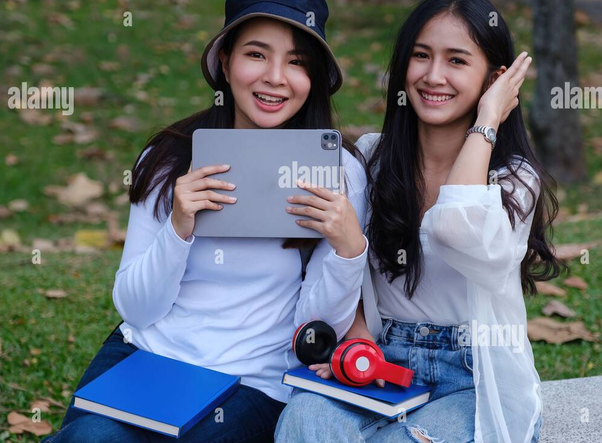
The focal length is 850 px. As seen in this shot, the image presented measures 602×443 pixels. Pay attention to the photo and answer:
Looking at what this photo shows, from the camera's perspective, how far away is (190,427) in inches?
87.0

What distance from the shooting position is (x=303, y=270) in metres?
2.57

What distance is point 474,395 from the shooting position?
235 centimetres

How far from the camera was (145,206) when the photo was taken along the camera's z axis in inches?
101

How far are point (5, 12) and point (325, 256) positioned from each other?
881 cm

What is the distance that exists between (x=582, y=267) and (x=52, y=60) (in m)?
6.13

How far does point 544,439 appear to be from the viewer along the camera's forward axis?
2.75 metres

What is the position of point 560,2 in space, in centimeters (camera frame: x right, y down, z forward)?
(208, -175, 673)

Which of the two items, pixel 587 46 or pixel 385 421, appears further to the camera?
pixel 587 46

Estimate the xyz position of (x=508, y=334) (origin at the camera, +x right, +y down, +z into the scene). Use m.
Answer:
(0.57, 0.31, 2.33)

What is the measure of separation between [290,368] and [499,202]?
78 centimetres

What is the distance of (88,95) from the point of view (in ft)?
26.5

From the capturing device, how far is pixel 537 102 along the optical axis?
6.94 metres

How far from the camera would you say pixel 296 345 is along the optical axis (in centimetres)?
235

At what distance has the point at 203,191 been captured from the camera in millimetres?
2311

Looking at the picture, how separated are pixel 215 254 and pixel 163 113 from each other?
5.66 metres

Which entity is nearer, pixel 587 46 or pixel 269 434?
pixel 269 434

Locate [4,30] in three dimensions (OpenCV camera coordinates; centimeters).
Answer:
(-333, -215, 954)

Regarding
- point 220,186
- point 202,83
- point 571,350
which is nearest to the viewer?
point 220,186

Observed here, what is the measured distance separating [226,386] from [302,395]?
0.21 m

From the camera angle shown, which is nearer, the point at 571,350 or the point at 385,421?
the point at 385,421

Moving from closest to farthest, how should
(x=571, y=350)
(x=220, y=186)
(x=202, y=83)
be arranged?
(x=220, y=186), (x=571, y=350), (x=202, y=83)

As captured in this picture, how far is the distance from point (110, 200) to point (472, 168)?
4.62m
